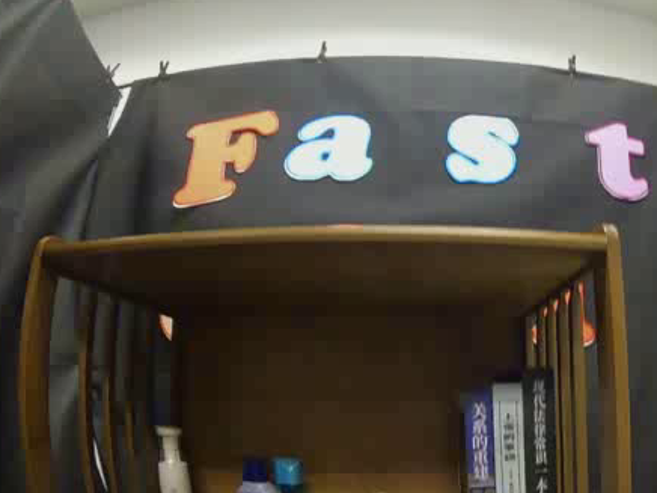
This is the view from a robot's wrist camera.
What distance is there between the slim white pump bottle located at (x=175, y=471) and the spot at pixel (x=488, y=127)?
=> Roughly 50.2 inches.
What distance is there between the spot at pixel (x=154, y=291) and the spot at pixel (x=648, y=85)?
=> Roughly 66.0 inches.
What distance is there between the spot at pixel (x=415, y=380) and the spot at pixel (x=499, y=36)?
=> Roughly 63.5 inches.
